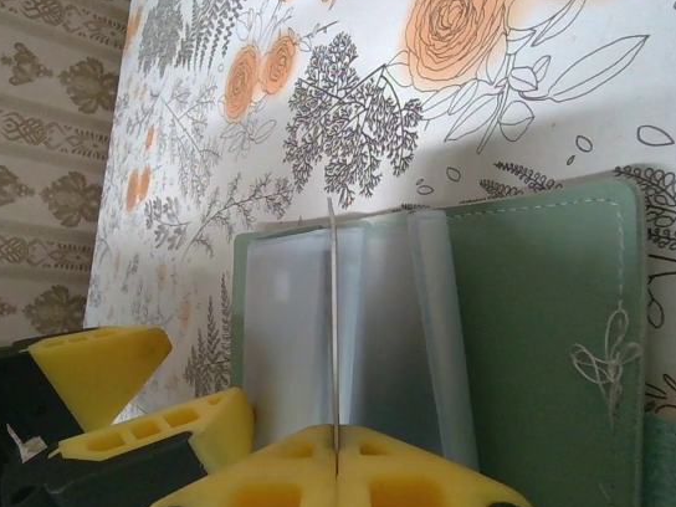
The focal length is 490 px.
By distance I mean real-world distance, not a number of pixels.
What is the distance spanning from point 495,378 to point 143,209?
341mm

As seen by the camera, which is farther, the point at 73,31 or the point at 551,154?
the point at 73,31

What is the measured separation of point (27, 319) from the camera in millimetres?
571

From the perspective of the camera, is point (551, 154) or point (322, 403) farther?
point (322, 403)

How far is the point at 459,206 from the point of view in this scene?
0.407ft

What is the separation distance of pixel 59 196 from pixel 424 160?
57.4cm

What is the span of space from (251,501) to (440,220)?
7.3cm

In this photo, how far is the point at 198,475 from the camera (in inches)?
5.58

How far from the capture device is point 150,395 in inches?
12.31

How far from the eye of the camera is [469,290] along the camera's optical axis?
0.391 ft

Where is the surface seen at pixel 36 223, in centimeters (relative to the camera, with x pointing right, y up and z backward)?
(-36.0, 3.6, -56.9)

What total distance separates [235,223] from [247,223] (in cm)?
1.5

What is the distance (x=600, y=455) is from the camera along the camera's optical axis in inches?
3.52

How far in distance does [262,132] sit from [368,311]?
0.125 m

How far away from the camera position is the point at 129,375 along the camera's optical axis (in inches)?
9.62

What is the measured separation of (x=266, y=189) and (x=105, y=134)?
483 millimetres

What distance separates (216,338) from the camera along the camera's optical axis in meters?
0.239

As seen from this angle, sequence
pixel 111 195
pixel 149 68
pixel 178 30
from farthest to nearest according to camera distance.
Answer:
pixel 111 195, pixel 149 68, pixel 178 30

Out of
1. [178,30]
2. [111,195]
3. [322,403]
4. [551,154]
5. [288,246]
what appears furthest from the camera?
[111,195]

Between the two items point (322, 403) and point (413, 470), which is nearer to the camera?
point (413, 470)

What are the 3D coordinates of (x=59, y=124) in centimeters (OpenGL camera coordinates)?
(-33.4, 15.4, -57.4)

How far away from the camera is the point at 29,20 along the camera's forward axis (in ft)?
1.804

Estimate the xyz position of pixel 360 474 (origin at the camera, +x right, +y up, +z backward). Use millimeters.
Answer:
(3, -32, -70)
